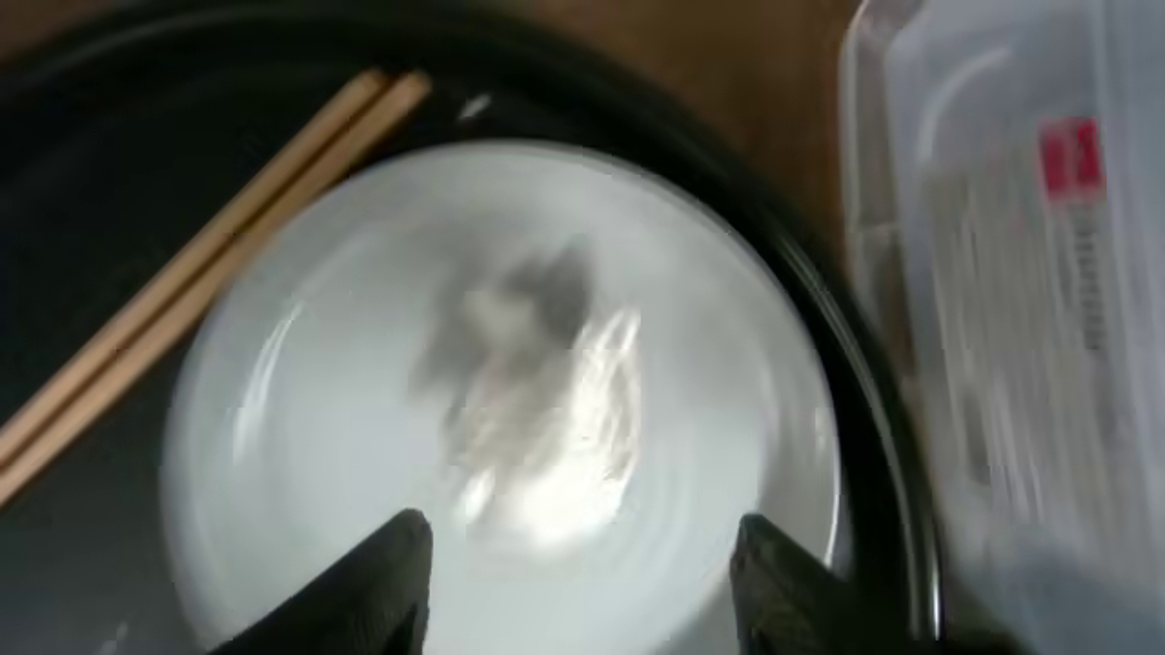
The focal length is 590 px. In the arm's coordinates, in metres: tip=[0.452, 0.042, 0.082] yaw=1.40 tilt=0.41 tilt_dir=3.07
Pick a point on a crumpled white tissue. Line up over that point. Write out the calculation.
Crumpled white tissue: pixel (547, 393)
Spot straight below the gripper: (591, 436)
Offset right in the image ~ -0.013 m
Offset up in the image ~ 0.013 m
Image right, in the arm's axes = (cos(yaw), sin(yaw)) = (cos(1.40), sin(1.40)) = (0.170, 0.985)
Image up, in the arm's axes = (-sin(yaw), cos(yaw)) = (-0.985, 0.170)
Move = offset right * image right + offset up * image up = -0.013 * (0.170, 0.985) + 0.013 * (-0.985, 0.170) = (-0.015, -0.011) m
Target = tip + move = (0.452, 0.042) + (-0.015, -0.011) = (0.437, 0.031) m
Length of the move = sqrt((-0.015)**2 + (-0.011)**2) = 0.019 m
Lined up to begin with (within 0.02 m)? 0.019 < 0.02, so yes
